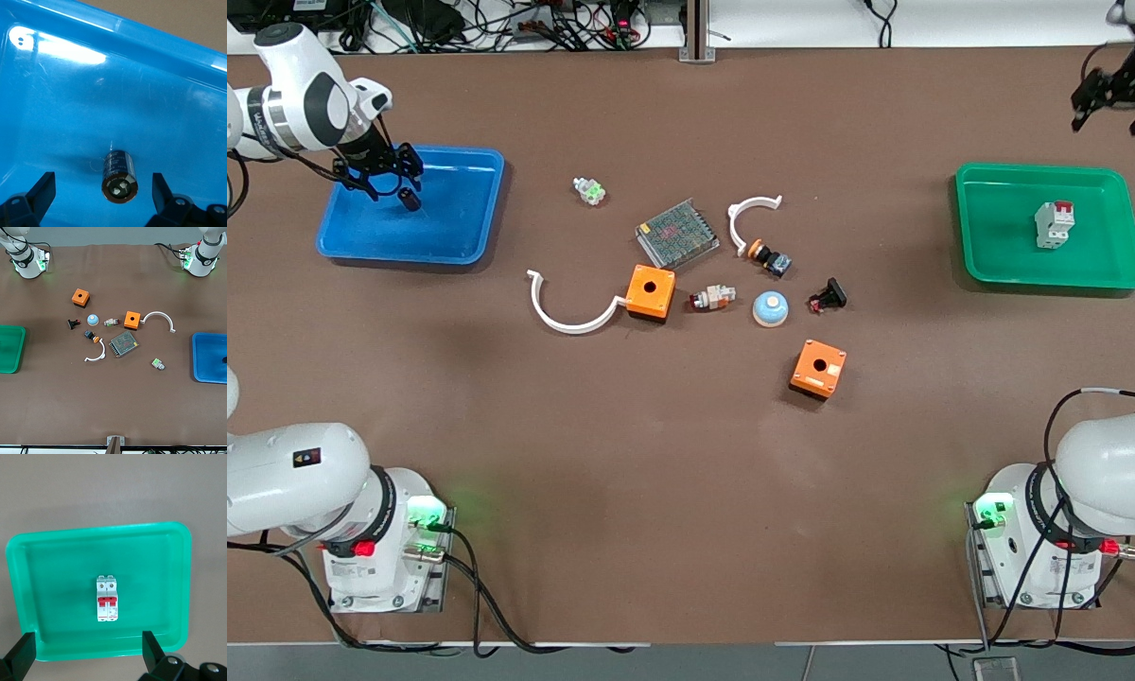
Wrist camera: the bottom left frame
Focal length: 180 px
Distance between end-effector fingertips and the breaker at 107,598? Give it in m.

0.146 m

